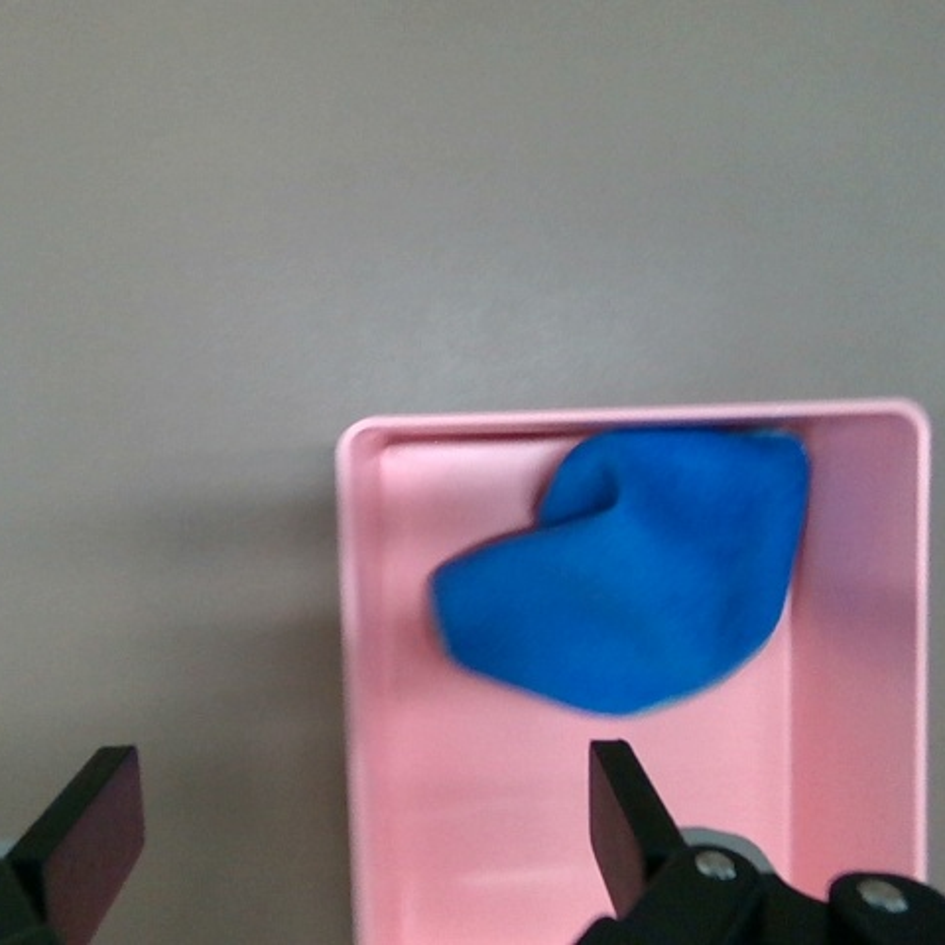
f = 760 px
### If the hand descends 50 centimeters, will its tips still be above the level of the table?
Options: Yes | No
No

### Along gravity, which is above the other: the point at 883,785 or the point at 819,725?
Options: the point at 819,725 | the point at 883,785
the point at 883,785

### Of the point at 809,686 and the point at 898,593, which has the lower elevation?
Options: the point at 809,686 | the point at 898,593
the point at 809,686

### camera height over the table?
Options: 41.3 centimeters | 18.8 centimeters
41.3 centimeters

